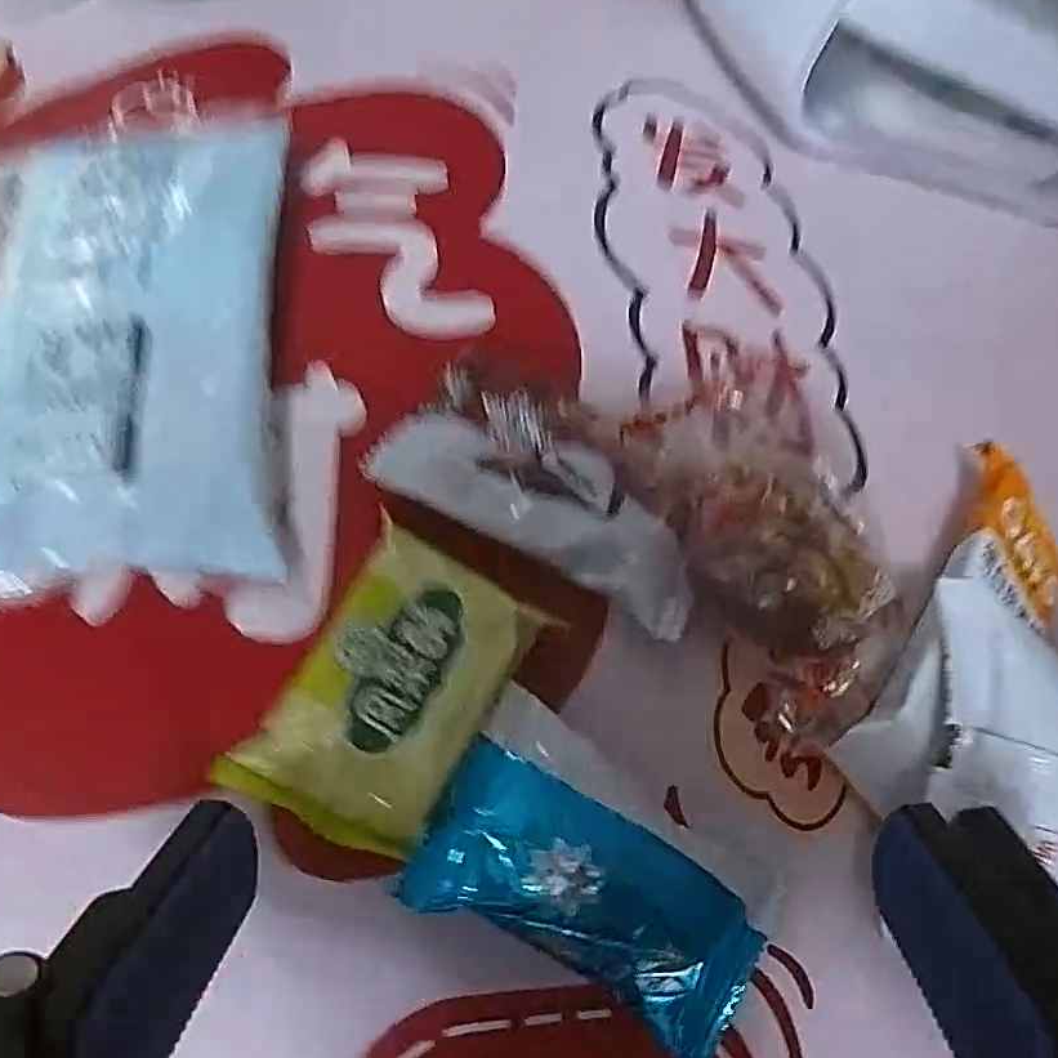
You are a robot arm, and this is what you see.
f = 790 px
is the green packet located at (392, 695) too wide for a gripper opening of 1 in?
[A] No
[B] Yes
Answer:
[B] Yes
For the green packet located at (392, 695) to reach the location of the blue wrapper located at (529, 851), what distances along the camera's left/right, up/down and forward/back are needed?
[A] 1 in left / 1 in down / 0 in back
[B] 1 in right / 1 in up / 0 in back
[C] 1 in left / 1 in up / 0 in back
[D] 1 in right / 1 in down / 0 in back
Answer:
[D] 1 in right / 1 in down / 0 in back
